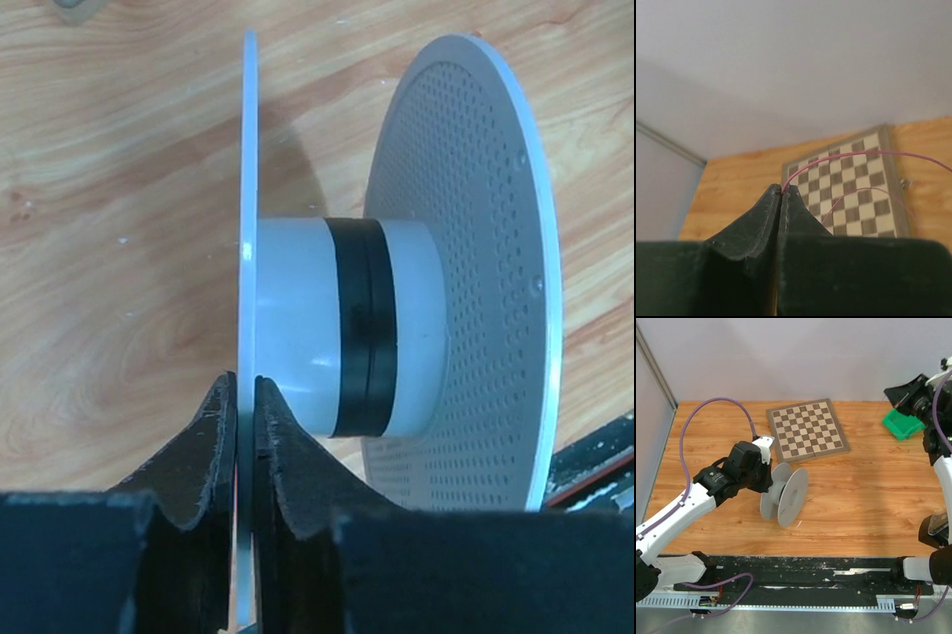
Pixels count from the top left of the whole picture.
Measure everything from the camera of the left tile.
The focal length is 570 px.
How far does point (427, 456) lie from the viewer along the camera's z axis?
0.198m

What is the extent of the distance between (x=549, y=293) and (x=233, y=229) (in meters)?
0.206

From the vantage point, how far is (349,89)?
32.7 cm

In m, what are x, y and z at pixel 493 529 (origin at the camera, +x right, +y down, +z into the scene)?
(0.010, 0.012, 0.034)

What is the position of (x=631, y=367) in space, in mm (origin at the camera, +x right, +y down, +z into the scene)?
(205, 34, 399)

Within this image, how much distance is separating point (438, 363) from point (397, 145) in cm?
8.8

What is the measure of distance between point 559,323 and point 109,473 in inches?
9.93

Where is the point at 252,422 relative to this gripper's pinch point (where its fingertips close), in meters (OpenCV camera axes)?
(0.006, 0.001, -0.038)

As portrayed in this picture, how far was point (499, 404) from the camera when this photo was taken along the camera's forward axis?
15.7cm

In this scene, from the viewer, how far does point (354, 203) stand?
33.4 cm

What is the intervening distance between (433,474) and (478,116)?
11.0 centimetres

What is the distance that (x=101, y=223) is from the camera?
0.293 meters

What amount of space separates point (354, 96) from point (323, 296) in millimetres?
184

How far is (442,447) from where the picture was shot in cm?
18.7

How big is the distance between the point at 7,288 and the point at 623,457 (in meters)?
0.412

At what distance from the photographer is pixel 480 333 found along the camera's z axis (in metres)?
0.168

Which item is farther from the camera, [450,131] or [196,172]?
[196,172]

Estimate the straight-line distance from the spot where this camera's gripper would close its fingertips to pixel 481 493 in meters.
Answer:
0.071

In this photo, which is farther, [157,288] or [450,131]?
[157,288]

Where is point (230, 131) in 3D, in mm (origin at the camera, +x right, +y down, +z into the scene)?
(-48, -101, 310)

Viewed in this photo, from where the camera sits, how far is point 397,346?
18.9cm

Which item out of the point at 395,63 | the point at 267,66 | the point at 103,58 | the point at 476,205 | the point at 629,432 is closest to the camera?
the point at 476,205

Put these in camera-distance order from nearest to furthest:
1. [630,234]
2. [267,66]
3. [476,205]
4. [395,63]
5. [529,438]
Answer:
[529,438]
[476,205]
[267,66]
[395,63]
[630,234]

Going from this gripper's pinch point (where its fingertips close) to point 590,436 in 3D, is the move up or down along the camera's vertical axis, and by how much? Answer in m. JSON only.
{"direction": "down", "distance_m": 0.062}

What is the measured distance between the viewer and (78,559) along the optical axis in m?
0.030

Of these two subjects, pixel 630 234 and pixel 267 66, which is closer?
pixel 267 66

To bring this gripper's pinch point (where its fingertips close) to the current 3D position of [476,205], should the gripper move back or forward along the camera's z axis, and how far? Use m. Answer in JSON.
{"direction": "forward", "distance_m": 0.022}
